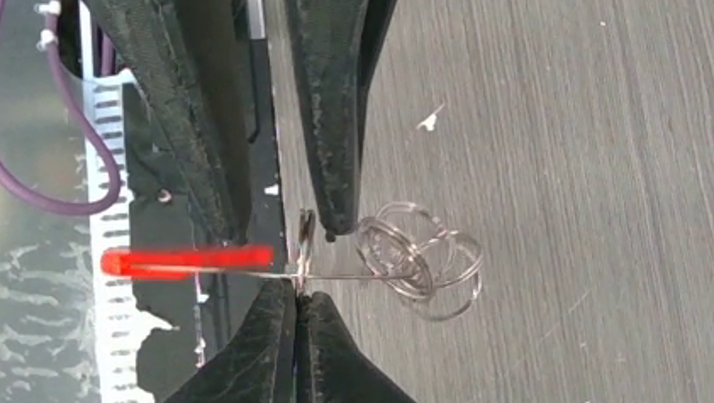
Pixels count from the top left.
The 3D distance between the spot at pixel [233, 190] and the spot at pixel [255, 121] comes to 0.349 m.
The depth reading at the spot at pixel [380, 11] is 0.113 m.
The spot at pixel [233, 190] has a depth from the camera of 0.137 m.
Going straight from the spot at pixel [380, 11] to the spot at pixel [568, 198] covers 0.376 m.
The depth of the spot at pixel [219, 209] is 0.134 m.
